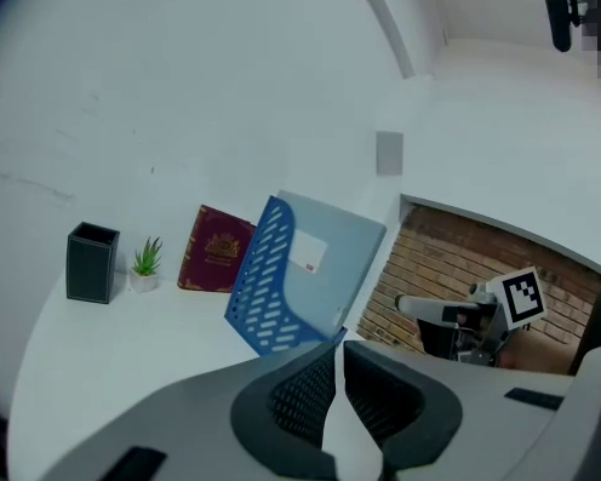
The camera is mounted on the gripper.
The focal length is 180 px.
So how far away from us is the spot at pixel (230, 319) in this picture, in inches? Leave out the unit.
15.8

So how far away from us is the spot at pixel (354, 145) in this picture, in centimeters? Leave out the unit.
73.6

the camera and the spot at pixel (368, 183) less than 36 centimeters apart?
No.

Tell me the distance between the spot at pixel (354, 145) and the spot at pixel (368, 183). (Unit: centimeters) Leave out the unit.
22.1

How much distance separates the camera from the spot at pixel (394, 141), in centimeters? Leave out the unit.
74.5

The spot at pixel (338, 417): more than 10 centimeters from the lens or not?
Yes.

